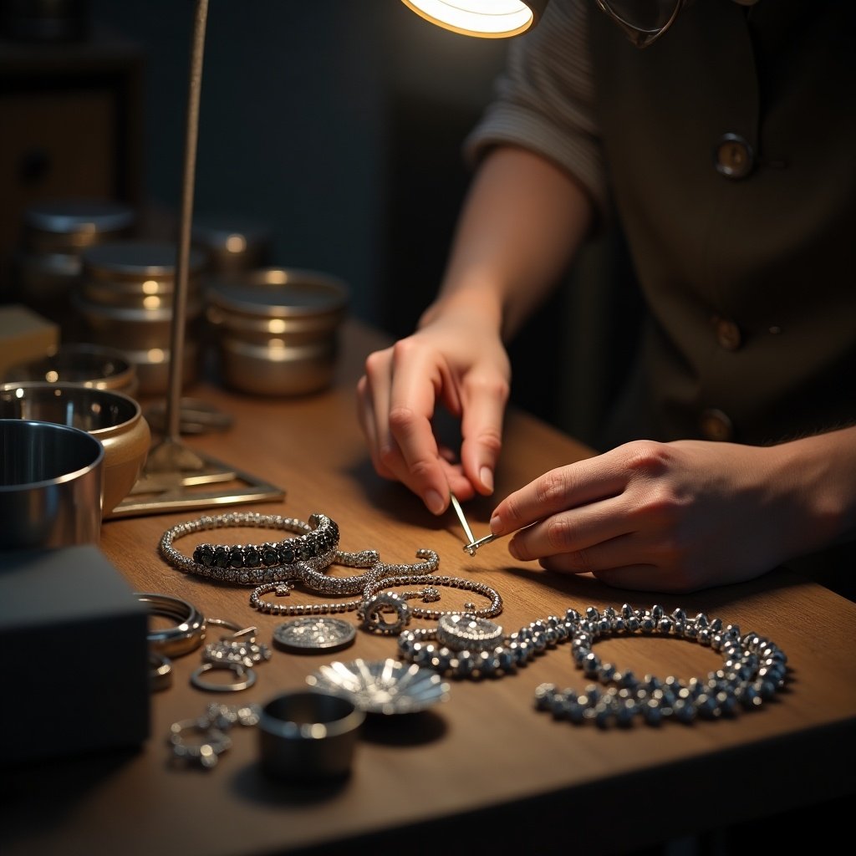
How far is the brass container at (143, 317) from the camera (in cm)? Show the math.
Opposite edges: (142, 240), (142, 395)
Actual size ≈ 15.5 cm
Size in pixels = 395 − 240 = 155 px
Focal length ≈ 1190 px
Depth = focal length × actual size / size in pixels = 1190 × 15.5 / 155 = 119.0 cm
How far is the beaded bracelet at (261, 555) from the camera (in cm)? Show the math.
Opposite edges: (158, 549), (337, 549)
Actual size ≈ 12.4 cm
Size in pixels = 337 − 158 = 179 px
Depth = focal length × actual size / size in pixels = 1190 × 12.4 / 179 = 82.4 cm
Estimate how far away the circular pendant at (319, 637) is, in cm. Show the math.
Opposite edges: (272, 634), (356, 634)
Actual size ≈ 5.3 cm
Size in pixels = 356 − 272 = 84 px
Depth = focal length × actual size / size in pixels = 1190 × 5.3 / 84 = 75.1 cm
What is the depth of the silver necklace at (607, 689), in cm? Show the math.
Opposite edges: (409, 662), (765, 638)
Actual size ≈ 21.4 cm
Size in pixels = √((765 − 409)² + (662 − 638)²) = 357 px
Depth = focal length × actual size / size in pixels = 1190 × 21.4 / 357 = 71.3 cm
